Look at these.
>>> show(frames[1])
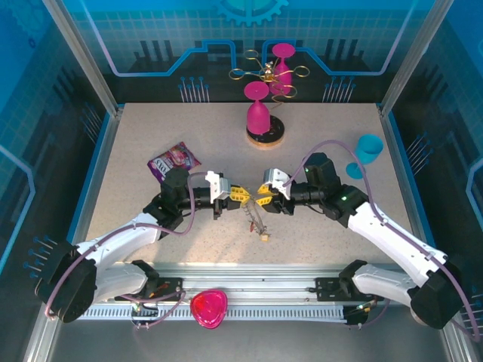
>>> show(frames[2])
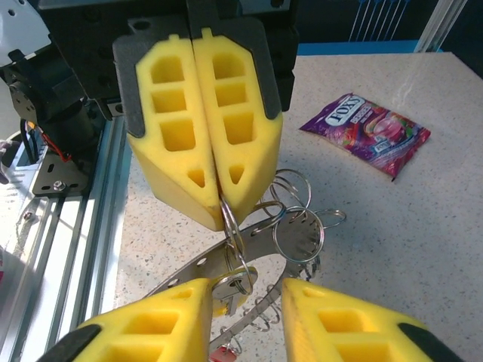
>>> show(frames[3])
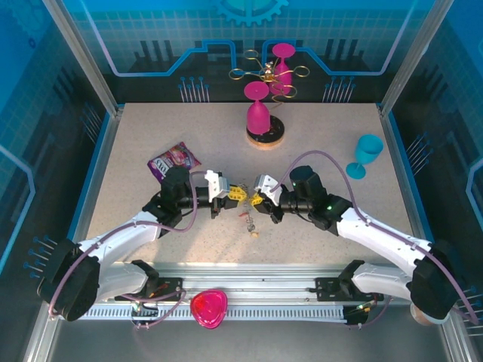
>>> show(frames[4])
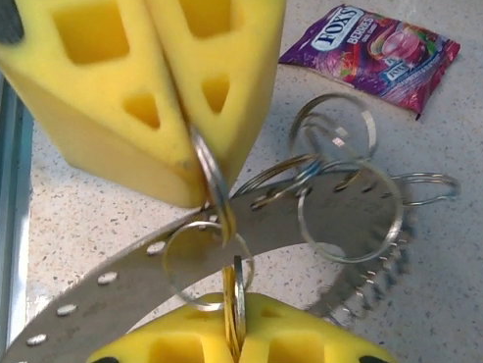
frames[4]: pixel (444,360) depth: 26 centimeters.
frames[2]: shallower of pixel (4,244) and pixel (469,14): Pixel (4,244).
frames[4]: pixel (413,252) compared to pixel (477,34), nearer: Pixel (413,252).
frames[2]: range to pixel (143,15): 11 centimeters.
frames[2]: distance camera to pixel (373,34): 72 centimeters.
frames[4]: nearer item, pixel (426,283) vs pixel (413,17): Pixel (426,283).
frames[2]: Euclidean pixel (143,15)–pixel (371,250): 34 centimeters.
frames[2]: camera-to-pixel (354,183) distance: 42 centimeters.
